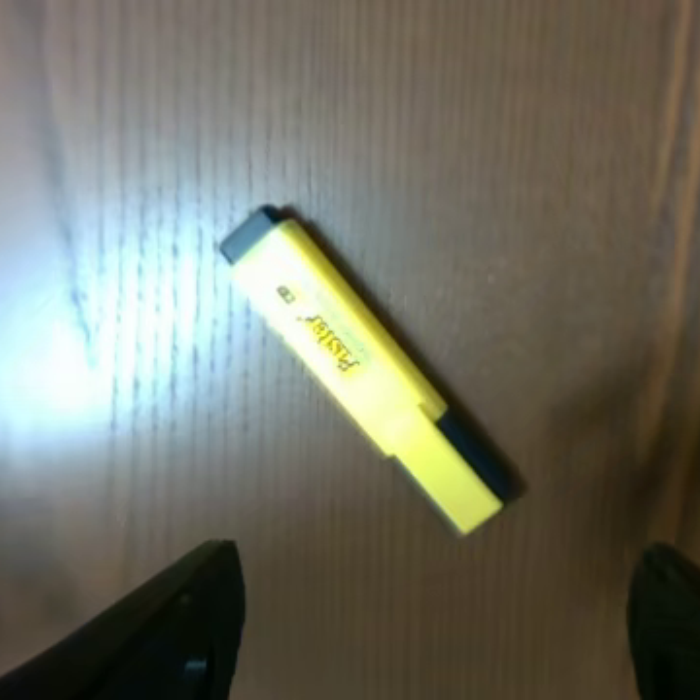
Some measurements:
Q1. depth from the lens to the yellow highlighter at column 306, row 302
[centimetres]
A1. 18.8

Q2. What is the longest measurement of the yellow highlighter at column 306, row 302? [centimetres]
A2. 11.5

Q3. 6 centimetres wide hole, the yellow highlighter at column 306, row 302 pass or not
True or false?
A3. True.

